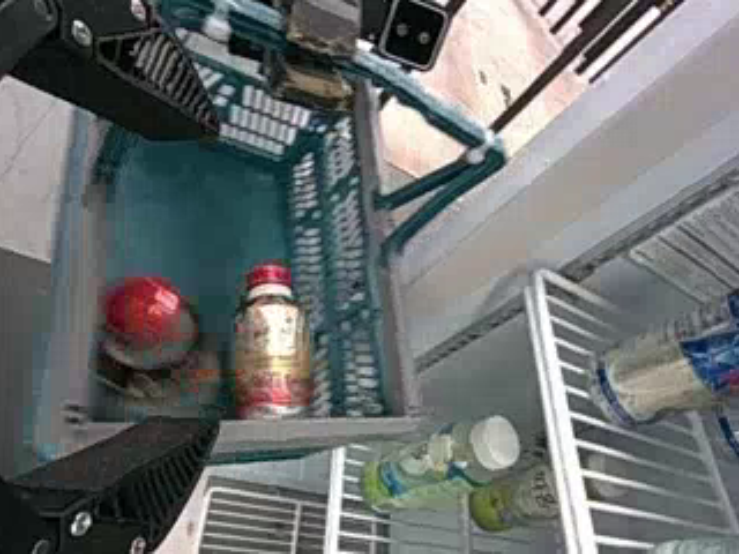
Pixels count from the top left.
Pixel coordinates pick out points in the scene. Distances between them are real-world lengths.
Input: Based on this photo, what's the distance between point column 714, row 75 and point column 673, row 301?
Output: The 3D distance between point column 714, row 75 and point column 673, row 301 comes to 0.200 m.
Input: What's the camera depth reading for point column 714, row 75?
Output: Looking through the camera, point column 714, row 75 is about 0.243 m away.
Input: Determine the distance from point column 363, row 151 to point column 151, row 446.
Output: Going straight from point column 363, row 151 to point column 151, row 446 covers 0.239 m.
Input: How far is point column 382, row 259 located from point column 499, row 100?
Output: Measured in 3D, the distance from point column 382, row 259 to point column 499, row 100 is 1.933 m.
Input: Does the camera see point column 499, row 100 at a greater distance than point column 363, row 151?
Output: yep
Input: So how far away from us is point column 469, row 218 in this picture?
Output: The distance between the lens and point column 469, row 218 is 0.352 m.
